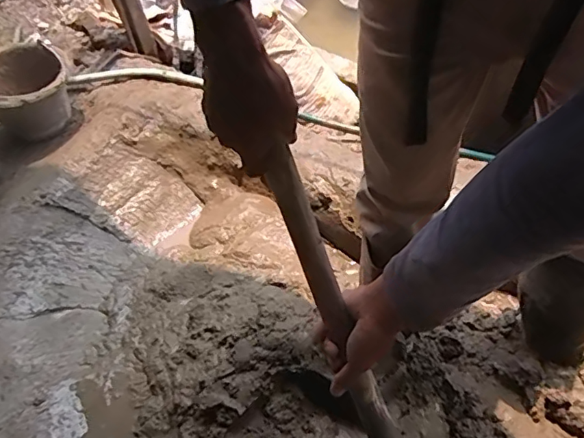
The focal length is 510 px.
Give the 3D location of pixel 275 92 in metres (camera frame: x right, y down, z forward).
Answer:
(-0.015, -0.121, 0.494)

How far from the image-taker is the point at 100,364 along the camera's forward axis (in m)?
1.022

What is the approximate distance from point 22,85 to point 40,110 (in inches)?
3.55

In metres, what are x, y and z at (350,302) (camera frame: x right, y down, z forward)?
(0.067, 0.096, 0.575)

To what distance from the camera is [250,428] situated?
2.766ft

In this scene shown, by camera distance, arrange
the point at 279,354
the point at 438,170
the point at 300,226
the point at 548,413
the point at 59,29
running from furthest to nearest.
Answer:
1. the point at 59,29
2. the point at 548,413
3. the point at 279,354
4. the point at 438,170
5. the point at 300,226

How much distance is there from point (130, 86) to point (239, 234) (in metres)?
0.525

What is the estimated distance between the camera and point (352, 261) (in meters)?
1.116

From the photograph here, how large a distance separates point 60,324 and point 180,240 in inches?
12.25

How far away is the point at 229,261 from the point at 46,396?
1.395 ft

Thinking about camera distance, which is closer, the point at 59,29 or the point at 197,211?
the point at 197,211

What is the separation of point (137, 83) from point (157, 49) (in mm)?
360

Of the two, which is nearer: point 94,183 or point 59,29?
point 94,183

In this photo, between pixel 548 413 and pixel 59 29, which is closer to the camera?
pixel 548 413

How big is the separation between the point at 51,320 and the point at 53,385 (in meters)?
0.146

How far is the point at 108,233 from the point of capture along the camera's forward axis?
1.207 metres

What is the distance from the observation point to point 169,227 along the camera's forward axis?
1237 millimetres

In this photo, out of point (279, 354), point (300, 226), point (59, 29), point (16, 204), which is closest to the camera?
point (300, 226)

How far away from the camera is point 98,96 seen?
4.595 feet

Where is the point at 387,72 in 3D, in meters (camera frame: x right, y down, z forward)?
(0.111, -0.167, 0.589)

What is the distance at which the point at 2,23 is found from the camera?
66.72 inches

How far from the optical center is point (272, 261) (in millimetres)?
1077

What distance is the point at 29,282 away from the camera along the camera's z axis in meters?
1.101
